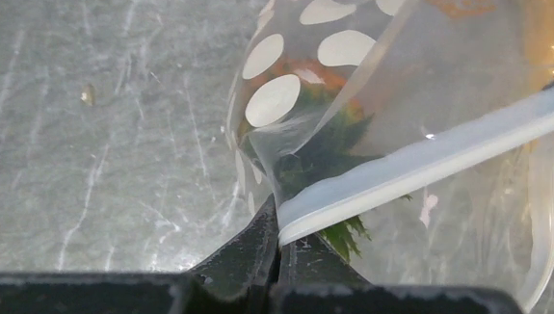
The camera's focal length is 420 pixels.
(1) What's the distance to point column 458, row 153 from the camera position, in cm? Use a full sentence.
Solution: The distance between the lens and point column 458, row 153 is 10.5 cm.
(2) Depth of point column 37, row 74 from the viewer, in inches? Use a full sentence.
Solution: Seen from the camera, point column 37, row 74 lies at a depth of 15.8 in.
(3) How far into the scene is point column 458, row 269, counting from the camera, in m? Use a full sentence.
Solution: In this image, the depth of point column 458, row 269 is roughly 0.405 m.
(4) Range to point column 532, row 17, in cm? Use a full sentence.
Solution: Measured from the camera, point column 532, row 17 is 12.0 cm away.
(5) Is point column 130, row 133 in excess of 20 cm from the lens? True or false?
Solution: true
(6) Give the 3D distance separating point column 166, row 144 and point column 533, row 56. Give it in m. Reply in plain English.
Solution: Straight-line distance, point column 166, row 144 to point column 533, row 56: 0.340 m.
